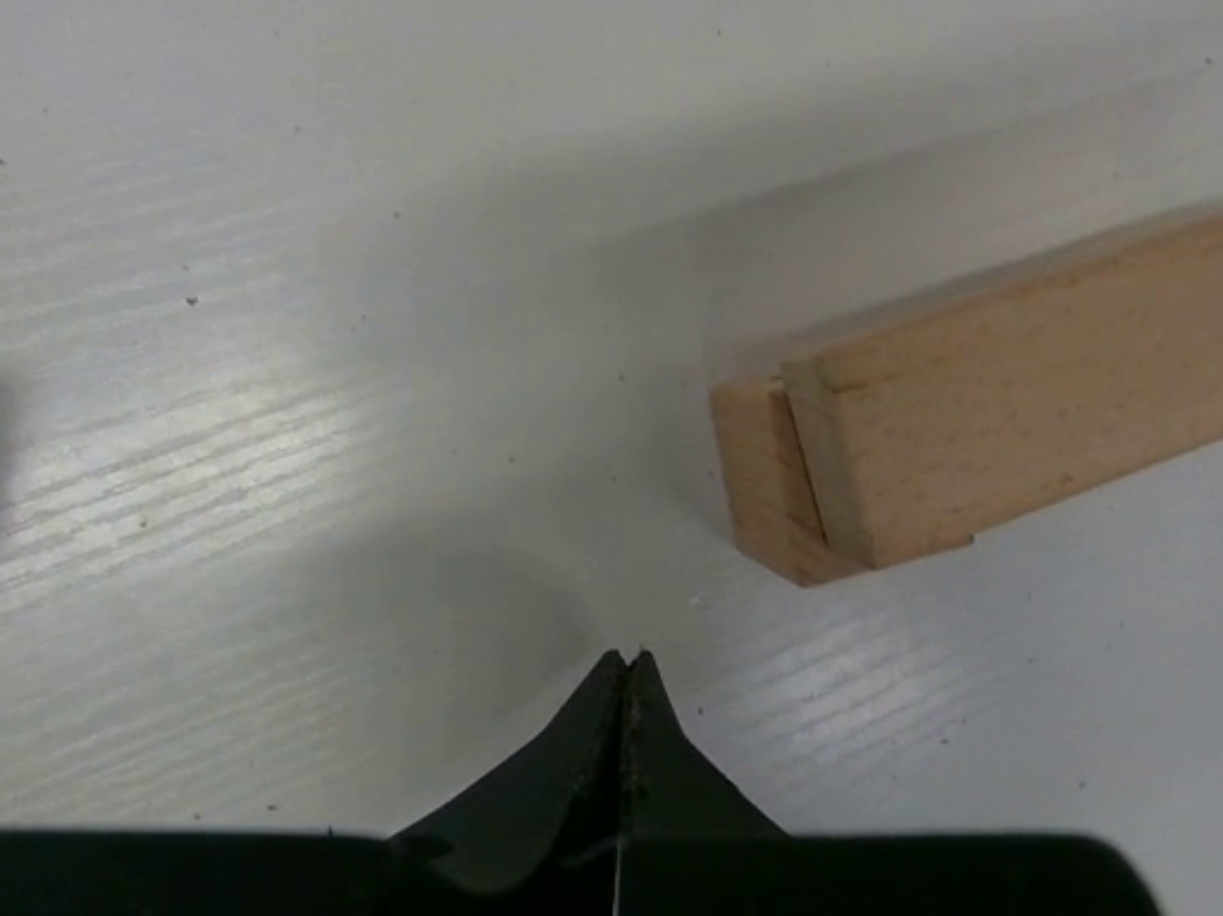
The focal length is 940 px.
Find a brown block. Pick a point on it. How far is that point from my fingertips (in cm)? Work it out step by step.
Where the fingertips would meet: pixel (622, 667), depth ≈ 14.9 cm
Brown block: pixel (954, 421), depth ≈ 12.2 cm
Forward = object depth - fingertip depth = 12.2 - 14.9 = -2.7 cm
Right of the fingertips ≈ 4.5 cm
Down from the fingertips ≈ -3.5 cm
Distance = √(forward² + right² + down²) = √((-2.7)² + 4.5² + (-3.5)²) = 6.3 cm
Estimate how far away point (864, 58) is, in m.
0.16
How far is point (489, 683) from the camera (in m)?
0.16
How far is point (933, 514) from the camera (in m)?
0.12
